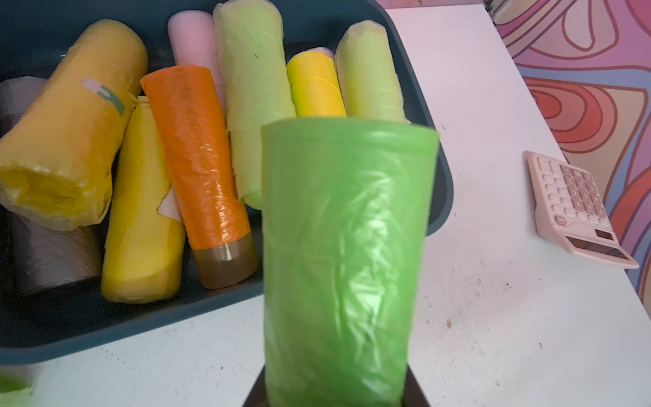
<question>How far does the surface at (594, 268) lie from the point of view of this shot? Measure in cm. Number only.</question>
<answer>40.5</answer>
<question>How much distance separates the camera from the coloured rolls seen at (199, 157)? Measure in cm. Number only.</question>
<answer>21.0</answer>
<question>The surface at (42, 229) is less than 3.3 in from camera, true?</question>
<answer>no</answer>
